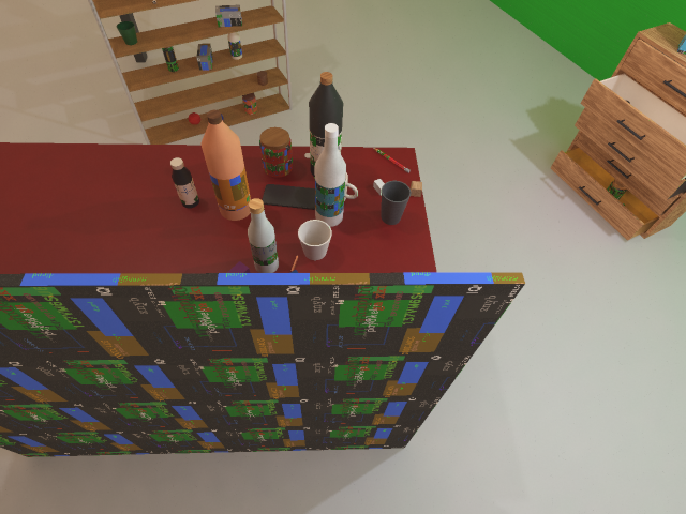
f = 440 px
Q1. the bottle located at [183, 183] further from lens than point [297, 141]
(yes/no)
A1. No

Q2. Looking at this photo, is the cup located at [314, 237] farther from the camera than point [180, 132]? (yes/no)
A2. No

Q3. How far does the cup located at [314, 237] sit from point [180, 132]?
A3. 68.9 inches

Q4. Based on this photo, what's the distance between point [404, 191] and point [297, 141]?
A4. 59.3 inches

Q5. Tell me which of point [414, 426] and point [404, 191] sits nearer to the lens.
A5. Point [404, 191]

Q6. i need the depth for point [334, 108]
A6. 43.5 inches

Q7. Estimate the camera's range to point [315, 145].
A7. 47.2 inches

